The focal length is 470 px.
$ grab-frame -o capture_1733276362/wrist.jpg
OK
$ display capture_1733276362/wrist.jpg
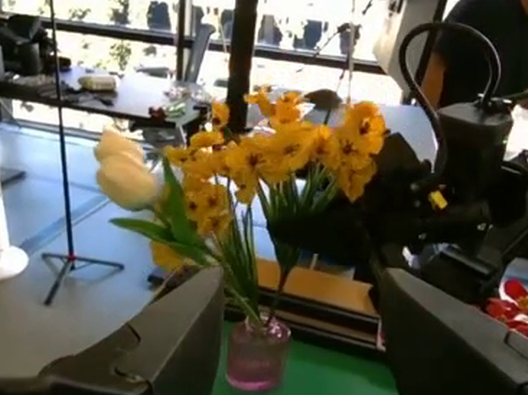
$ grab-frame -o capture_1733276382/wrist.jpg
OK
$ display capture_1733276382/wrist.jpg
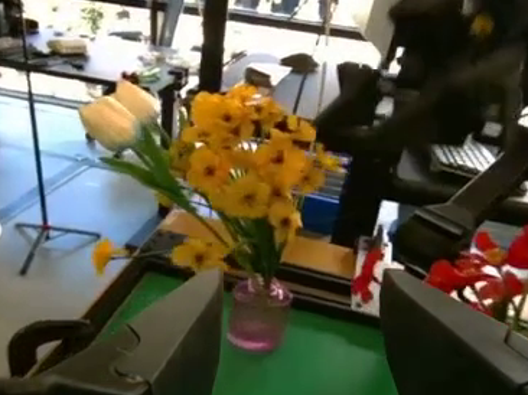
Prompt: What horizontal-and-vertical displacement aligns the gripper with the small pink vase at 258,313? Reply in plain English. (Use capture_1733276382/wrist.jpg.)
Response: In the plane at right angles to the fingers, the tool must move to align with the small pink vase at 258,313 by 1.6 cm to the left and 22.5 cm down.

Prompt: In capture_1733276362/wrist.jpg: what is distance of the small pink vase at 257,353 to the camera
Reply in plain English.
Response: The small pink vase at 257,353 lies at roughly 50.0 cm from the camera.

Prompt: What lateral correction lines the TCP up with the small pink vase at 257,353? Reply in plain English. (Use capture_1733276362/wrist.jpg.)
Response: With respect to the gripper tips, the lateral displacement of the small pink vase at 257,353 is 1.7 cm to the left.

